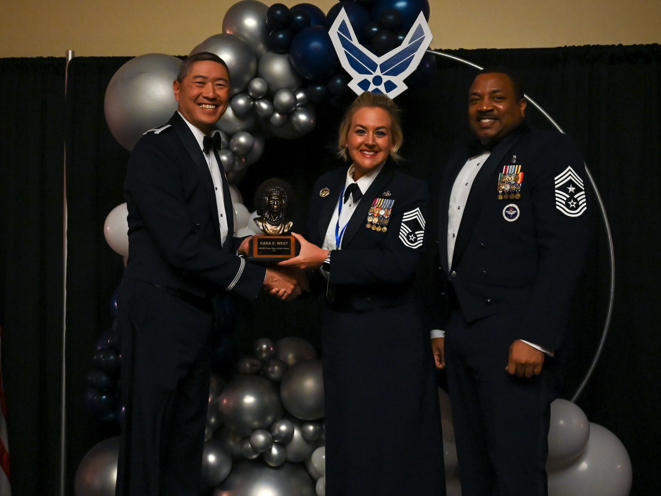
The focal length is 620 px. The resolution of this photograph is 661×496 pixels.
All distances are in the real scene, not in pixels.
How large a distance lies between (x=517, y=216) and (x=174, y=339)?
1.34 m

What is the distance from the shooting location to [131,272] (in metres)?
2.38

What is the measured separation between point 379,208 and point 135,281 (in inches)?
38.8

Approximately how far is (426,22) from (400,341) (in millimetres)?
1704

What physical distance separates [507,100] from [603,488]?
1.82m

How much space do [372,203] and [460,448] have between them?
3.34 ft

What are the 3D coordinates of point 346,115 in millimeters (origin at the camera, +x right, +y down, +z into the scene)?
(71, -569, 2665)

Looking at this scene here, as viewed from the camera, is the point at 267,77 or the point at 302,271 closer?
the point at 302,271

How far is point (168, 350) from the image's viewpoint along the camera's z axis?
2.28 meters

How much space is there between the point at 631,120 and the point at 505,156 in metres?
1.84

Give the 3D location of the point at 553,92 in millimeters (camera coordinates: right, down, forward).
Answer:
(1372, -953, 3780)

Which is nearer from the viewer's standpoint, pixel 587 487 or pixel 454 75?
pixel 587 487

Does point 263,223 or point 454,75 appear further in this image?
point 454,75

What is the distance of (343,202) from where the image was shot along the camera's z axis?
2.61 metres

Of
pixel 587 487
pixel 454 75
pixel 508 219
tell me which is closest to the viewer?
pixel 508 219

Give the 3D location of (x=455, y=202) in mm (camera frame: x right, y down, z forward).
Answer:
(506, -182, 2495)

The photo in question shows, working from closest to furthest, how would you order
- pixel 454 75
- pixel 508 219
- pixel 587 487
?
pixel 508 219 < pixel 587 487 < pixel 454 75

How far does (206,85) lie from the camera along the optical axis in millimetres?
2510

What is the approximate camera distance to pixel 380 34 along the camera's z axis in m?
3.09

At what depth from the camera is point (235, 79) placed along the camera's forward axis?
3.20m

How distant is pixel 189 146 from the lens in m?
2.45

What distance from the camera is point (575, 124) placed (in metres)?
3.74

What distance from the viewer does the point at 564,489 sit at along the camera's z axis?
9.22ft
